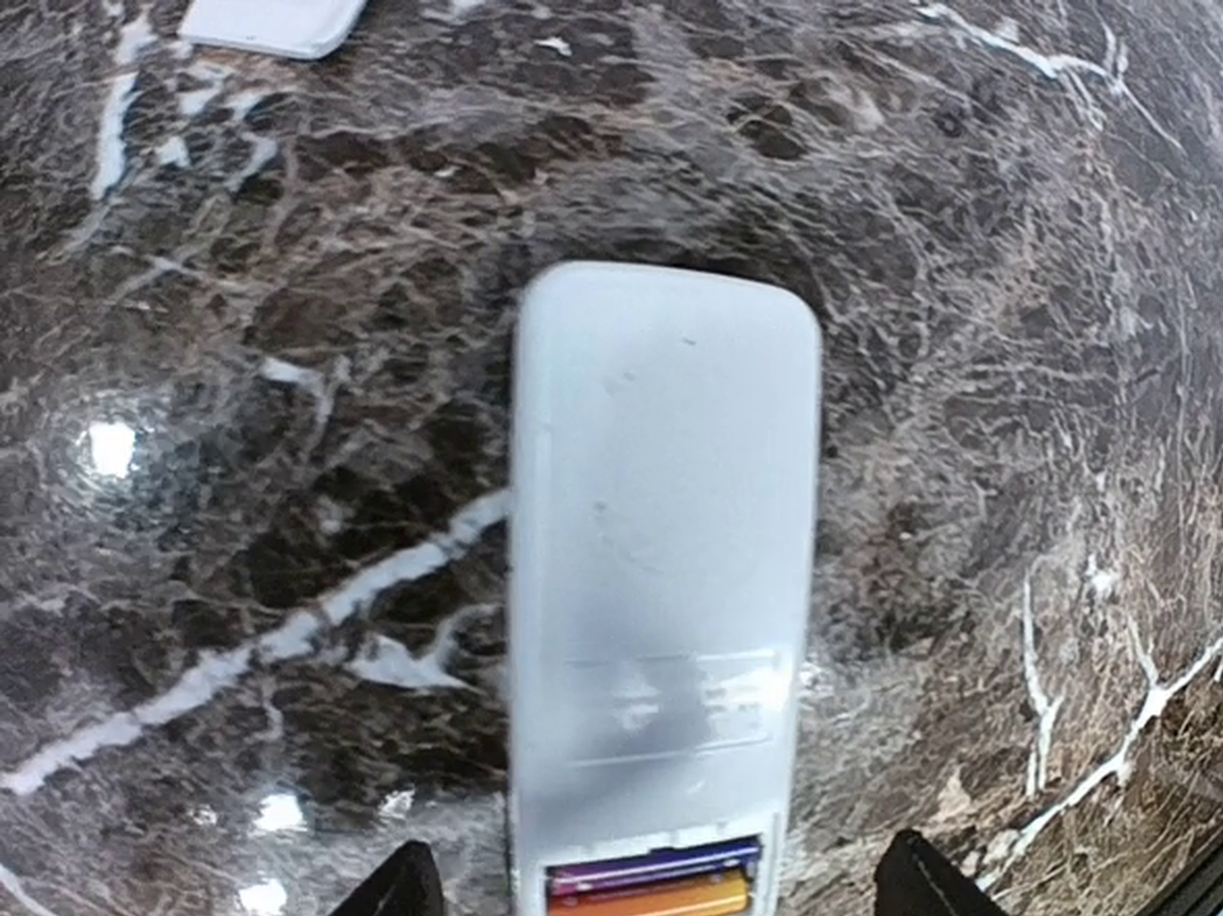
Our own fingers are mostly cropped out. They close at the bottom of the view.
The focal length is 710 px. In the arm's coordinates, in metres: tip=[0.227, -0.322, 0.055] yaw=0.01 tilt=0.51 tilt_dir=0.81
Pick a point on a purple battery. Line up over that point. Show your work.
Purple battery: at (660, 865)
Going straight down, the gripper lands at: (610, 804)
Error right in the picture: about 0.011 m
Error up in the picture: about -0.017 m
Picture right, in the arm's axes = (cos(yaw), sin(yaw)) = (cos(0.01), sin(0.01)) = (1.000, 0.010)
Picture up, in the arm's axes = (-sin(yaw), cos(yaw)) = (-0.010, 1.000)
Move = error right * picture right + error up * picture up = 0.011 * (1.000, 0.010) + (-0.017) * (-0.010, 1.000) = (0.011, -0.017) m
New position = tip + move = (0.227, -0.322) + (0.011, -0.017) = (0.238, -0.339) m
Length of the move = sqrt(0.011^2 + (-0.017)^2) = 0.02025 m
Lined up already (within 0.02 m)? 0.02025 >= 0.02, so no
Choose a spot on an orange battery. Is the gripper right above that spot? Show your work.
Orange battery: at (693, 900)
Going straight down, the gripper lands at: (610, 804)
Error right in the picture: about 0.018 m
Error up in the picture: about -0.028 m
Picture right, in the arm's axes = (cos(yaw), sin(yaw)) = (cos(0.01), sin(0.01)) = (1.000, 0.010)
Picture up, in the arm's axes = (-sin(yaw), cos(yaw)) = (-0.010, 1.000)
Move = error right * picture right + error up * picture up = 0.018 * (1.000, 0.010) + (-0.028) * (-0.010, 1.000) = (0.018, -0.028) m
New position = tip + move = (0.227, -0.322) + (0.018, -0.028) = (0.245, -0.350) m
Length of the move = sqrt(0.018^2 + (-0.028)^2) = 0.033 m
Lined up (within 0.02 m)? 0.033 >= 0.02, so no
